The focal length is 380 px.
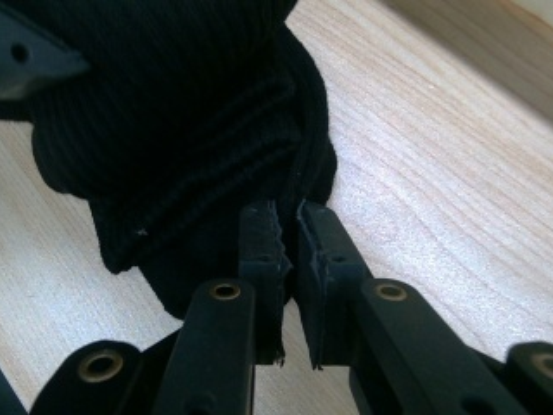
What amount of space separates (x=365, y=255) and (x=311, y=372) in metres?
0.040

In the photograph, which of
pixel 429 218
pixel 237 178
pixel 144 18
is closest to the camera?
pixel 144 18

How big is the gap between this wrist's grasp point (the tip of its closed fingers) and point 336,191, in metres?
0.024

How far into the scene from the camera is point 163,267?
10.3 cm

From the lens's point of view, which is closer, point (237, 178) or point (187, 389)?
point (187, 389)

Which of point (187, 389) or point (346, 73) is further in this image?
point (346, 73)

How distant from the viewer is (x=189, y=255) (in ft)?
0.333

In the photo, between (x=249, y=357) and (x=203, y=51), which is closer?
(x=249, y=357)

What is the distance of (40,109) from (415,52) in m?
0.113

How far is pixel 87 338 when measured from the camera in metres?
0.127

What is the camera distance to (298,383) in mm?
116

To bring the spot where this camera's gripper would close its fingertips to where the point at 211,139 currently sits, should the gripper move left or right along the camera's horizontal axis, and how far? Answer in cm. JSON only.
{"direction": "left", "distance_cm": 1.8}

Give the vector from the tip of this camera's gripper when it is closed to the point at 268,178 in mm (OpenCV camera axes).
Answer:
(-3, -14, -15)

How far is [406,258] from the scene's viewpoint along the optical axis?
11.7 cm

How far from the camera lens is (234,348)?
1.87 inches

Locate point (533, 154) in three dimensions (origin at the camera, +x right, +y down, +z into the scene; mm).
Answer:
(77, -16, 117)

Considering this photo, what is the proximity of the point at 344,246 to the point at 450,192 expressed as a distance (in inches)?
2.48

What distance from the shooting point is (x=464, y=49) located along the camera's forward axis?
0.125 metres

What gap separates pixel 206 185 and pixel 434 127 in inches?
2.99

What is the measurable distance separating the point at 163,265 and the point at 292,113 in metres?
0.054

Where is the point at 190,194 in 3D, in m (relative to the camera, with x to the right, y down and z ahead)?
(-0.022, -0.003, 0.097)

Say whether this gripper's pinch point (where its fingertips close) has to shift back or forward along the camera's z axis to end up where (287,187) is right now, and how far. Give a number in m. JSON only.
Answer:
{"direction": "back", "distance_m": 0.018}

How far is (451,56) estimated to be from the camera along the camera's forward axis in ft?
0.412

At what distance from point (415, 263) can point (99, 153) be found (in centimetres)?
9.4

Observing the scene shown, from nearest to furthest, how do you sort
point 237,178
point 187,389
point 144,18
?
point 187,389 → point 144,18 → point 237,178

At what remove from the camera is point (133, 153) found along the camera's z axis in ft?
0.282

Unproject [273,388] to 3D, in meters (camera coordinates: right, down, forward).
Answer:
(-0.001, 0.056, 0.116)
